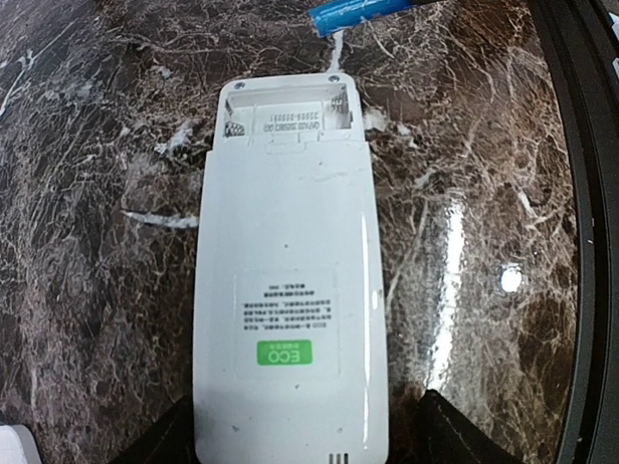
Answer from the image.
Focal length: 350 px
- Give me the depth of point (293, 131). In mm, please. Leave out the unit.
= 112
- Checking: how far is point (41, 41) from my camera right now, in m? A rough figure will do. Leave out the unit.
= 0.18
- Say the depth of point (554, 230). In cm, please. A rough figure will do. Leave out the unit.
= 11
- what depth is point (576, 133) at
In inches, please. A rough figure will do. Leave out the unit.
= 5
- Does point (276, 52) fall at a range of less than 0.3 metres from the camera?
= Yes.
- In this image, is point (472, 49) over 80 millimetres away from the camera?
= Yes.
